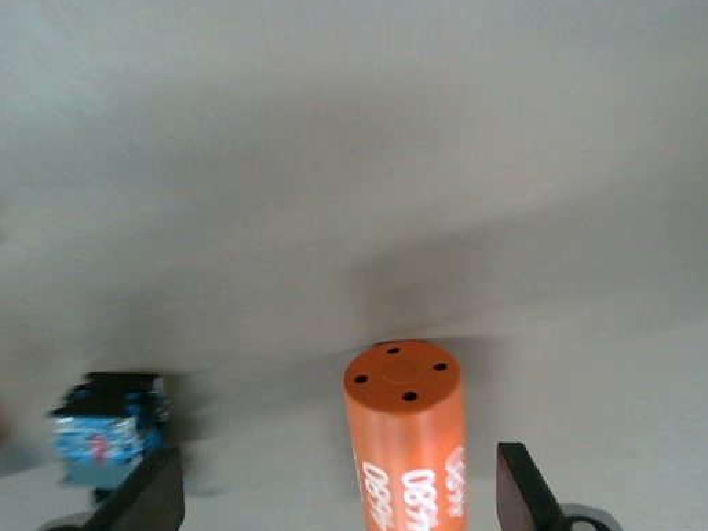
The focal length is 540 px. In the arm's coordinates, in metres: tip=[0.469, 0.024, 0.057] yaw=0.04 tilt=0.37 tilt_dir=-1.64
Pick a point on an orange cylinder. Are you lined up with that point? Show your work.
Orange cylinder: pixel (404, 386)
Going straight down, the gripper lands at: (355, 351)
Error right in the image ≈ 0.019 m
Error up in the image ≈ -0.004 m
Image right, in the arm's axes = (cos(yaw), sin(yaw)) = (cos(0.04), sin(0.04)) = (0.999, 0.040)
Image up, in the arm's axes = (-sin(yaw), cos(yaw)) = (-0.040, 0.999)
Move = error right × image right + error up × image up = 0.019 × (0.999, 0.040) + (-0.004) × (-0.040, 0.999) = (0.019, -0.003) m
New position = tip + move = (0.469, 0.024) + (0.019, -0.003) = (0.488, 0.021) m
Length of the move = √(0.019² + (-0.003)²) = 0.019 m
Lined up (within 0.02 m)? 0.019 < 0.02, so yes
